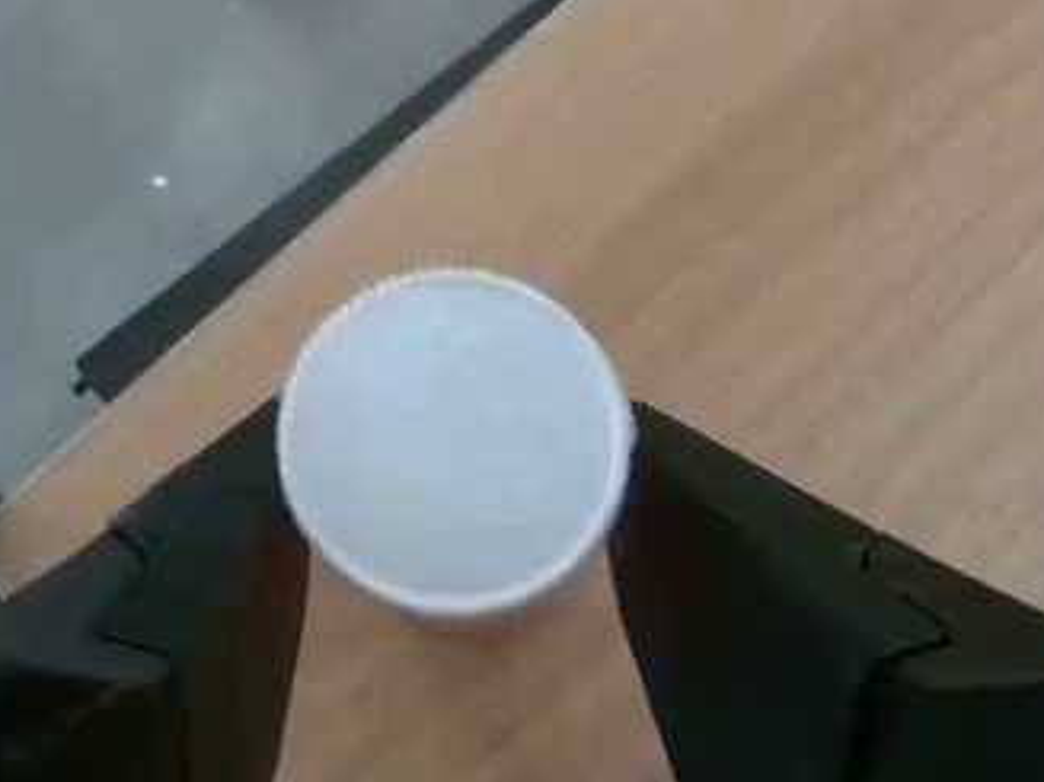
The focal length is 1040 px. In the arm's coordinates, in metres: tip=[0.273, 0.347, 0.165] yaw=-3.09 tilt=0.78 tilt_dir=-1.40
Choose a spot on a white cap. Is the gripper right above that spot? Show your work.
White cap: at (454, 438)
Where the gripper would land: (476, 451)
Gap right in the picture ~ 0.000 m
Gap up in the picture ~ -0.008 m
Picture right, in the arm's axes = (cos(yaw), sin(yaw)) = (cos(-3.09), sin(-3.09)) = (-0.999, -0.052)
Picture up, in the arm's axes = (-sin(yaw), cos(yaw)) = (0.052, -0.999)
Move = gap right * picture right + gap up * picture up = 0.000 * (-0.999, -0.052) + (-0.008) * (0.052, -0.999) = (0.000, 0.008) m
Goal = tip + move = (0.273, 0.347) + (0.000, 0.008) = (0.273, 0.355) m
Length of the move = sqrt(0.000**2 + 0.008**2) = 0.008 m
Lined up (within 0.02 m)? 0.008 < 0.02, so yes
